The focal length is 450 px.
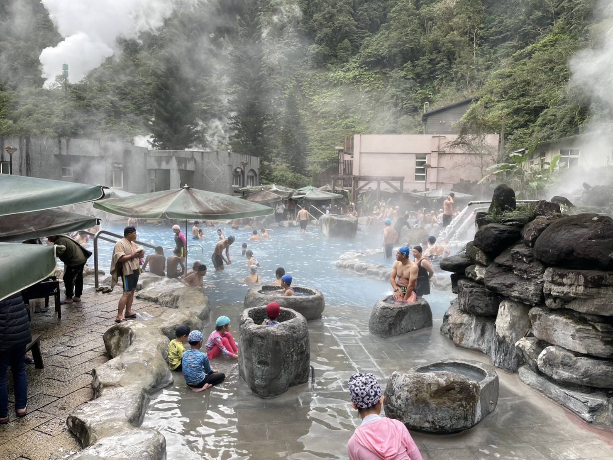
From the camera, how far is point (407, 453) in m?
2.78

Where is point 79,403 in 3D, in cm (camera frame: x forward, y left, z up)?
(464, 235, -180)

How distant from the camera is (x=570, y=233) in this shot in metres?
5.26

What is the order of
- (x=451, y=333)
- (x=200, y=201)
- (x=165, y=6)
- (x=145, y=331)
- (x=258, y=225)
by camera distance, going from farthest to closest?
(x=165, y=6) > (x=258, y=225) > (x=200, y=201) > (x=451, y=333) > (x=145, y=331)

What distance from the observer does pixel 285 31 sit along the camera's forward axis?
6294 cm

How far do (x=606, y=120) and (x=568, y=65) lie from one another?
770cm

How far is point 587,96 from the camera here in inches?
779

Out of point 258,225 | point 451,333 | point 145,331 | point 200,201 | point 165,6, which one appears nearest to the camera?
point 145,331

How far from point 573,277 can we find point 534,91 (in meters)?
26.1

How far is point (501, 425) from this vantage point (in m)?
4.76

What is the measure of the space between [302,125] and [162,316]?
4146cm

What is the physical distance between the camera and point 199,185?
97.0 ft

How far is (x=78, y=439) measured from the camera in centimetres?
397

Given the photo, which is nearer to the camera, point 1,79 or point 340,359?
point 340,359

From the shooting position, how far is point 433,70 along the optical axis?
47.2 metres

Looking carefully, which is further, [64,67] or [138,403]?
[64,67]

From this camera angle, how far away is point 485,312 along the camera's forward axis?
670cm

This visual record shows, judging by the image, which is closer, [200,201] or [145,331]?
[145,331]

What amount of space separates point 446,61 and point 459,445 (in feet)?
158

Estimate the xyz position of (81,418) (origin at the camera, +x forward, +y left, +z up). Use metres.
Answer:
(3.98, 2.00, -1.68)

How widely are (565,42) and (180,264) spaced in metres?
26.8

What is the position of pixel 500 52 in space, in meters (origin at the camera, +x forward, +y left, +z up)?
(42.37, -18.37, 16.78)

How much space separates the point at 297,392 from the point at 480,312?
10.1ft
